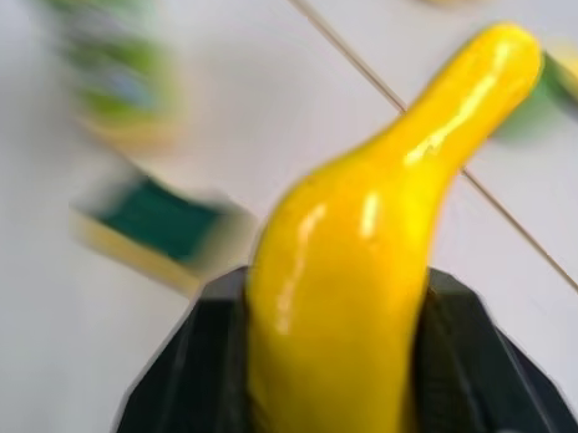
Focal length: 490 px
I want to know how far the surface at (441, 187) is from the camera. Tell me briefly.
=> About 8.2 centimeters from the camera.
What depth does the camera see the surface at (365, 182) at? Tell me briefly.
=> 7.8 centimeters from the camera.
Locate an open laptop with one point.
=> I don't see any open laptop in this image.
